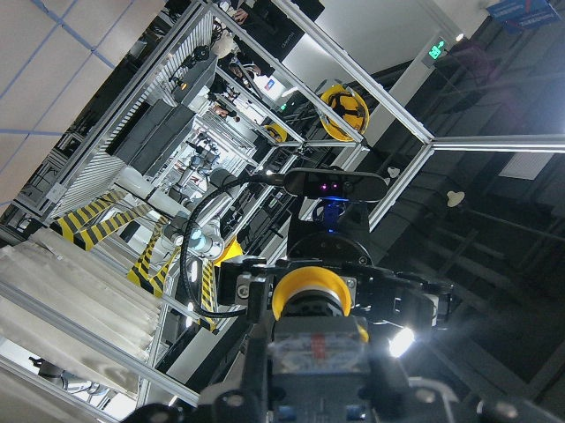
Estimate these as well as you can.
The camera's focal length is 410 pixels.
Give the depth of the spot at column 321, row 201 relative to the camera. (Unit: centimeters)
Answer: Depth: 34.8 cm.
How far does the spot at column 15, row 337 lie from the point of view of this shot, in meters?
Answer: Estimated at 1.856 m.
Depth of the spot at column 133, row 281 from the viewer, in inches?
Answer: Depth: 79.9 in.
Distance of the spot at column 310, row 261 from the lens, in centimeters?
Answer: That's 27.9 cm.
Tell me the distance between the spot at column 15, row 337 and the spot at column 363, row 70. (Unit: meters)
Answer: 1.877 m
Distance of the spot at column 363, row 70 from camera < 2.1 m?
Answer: Yes.
